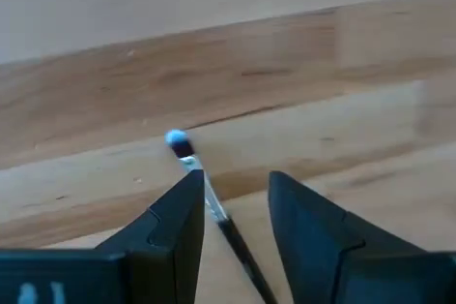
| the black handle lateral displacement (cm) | 0.3 to the left |
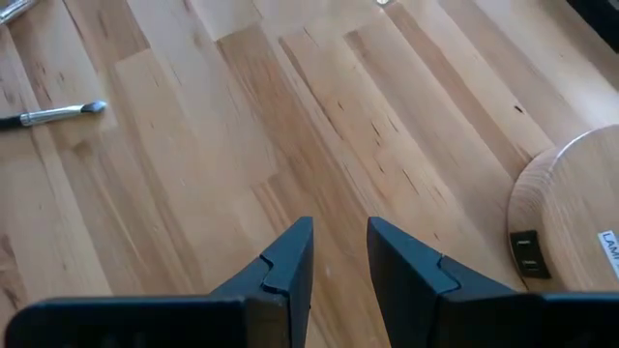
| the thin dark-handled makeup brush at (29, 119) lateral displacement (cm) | 21.0 to the left |
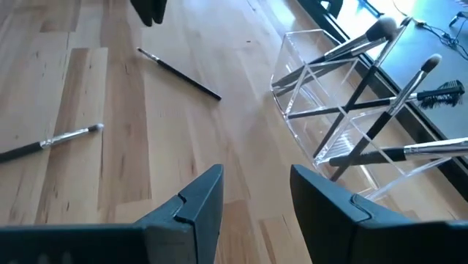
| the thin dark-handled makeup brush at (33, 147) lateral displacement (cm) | 20.1 to the left |
